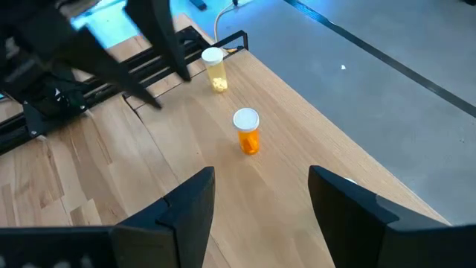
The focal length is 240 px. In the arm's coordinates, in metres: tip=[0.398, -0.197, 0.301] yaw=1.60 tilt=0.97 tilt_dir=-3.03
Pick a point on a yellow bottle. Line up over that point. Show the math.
Yellow bottle: at (214, 67)
Where the gripper would land: (271, 242)
Gap right in the picture: about -0.061 m
Gap up in the picture: about 0.203 m
Picture right, in the arm's axes = (cos(yaw), sin(yaw)) = (cos(1.60), sin(1.60)) = (-0.029, 1.000)
Picture up, in the arm's axes = (-sin(yaw), cos(yaw)) = (-1.000, -0.029)
Move = gap right * picture right + gap up * picture up = -0.061 * (-0.029, 1.000) + 0.203 * (-1.000, -0.029) = (-0.201, -0.067) m
Goal = tip + move = (0.398, -0.197) + (-0.201, -0.067) = (0.197, -0.264) m
Length of the move = sqrt((-0.201)^2 + (-0.067)^2) = 0.212 m
Lined up already (within 0.02 m)? 0.212 >= 0.02, so no
